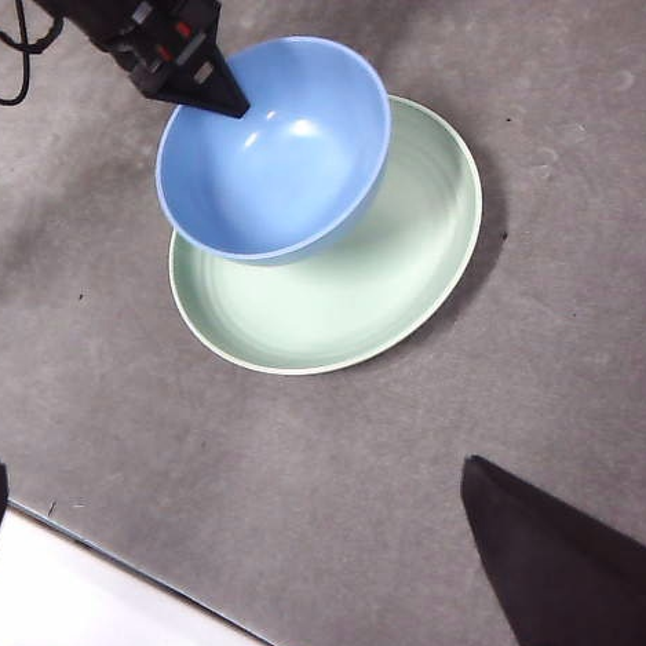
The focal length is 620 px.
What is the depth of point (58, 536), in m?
0.40
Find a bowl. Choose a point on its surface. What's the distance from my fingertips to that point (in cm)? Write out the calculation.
Where the fingertips would meet: at (239, 477), depth ≈ 12.3 cm
Bowl: at (267, 186), depth ≈ 40.2 cm
Ahead = object depth − fingertip depth = 40.2 − 12.3 = 27.9 cm
Right of the fingertips ≈ 2.1 cm
Down from the fingertips ≈ -12.2 cm
Straight-line distance = √(ahead² + right² + down²) = √(27.9² + 2.1² + (-12.2)²) = 30.5 cm
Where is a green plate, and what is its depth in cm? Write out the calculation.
Position in the image: (323, 313)
Edge pixels: (202, 340), (476, 168)
Size in pixels = √((476 − 202)² + (340 − 168)²) = 324 px
Actual size ≈ 18.6 cm
Distance from the camera = focal length × actual size ÷ size in pixels = 620 × 18.6 ÷ 324 = 35.6 cm
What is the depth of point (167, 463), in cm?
38.9
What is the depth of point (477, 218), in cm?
33.8
